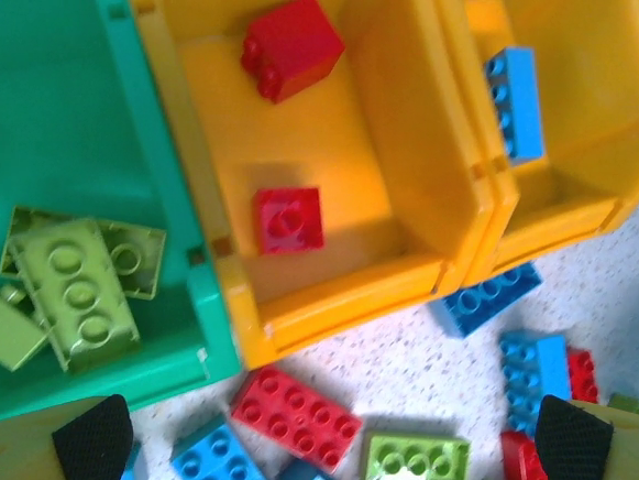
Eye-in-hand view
fingertip centering move for the green bin at pixel (76,132)	Left: 5.1 inches, up: 1.4 inches
